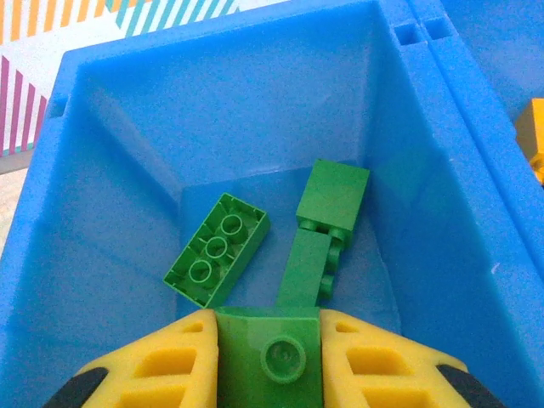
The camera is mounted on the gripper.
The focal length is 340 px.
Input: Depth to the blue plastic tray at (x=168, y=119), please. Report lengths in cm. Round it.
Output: 18
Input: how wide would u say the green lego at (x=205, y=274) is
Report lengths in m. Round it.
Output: 0.03
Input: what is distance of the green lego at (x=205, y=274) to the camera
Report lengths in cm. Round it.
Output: 19
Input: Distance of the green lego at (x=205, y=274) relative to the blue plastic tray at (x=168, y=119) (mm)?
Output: 89
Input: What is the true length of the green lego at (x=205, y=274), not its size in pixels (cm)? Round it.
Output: 6
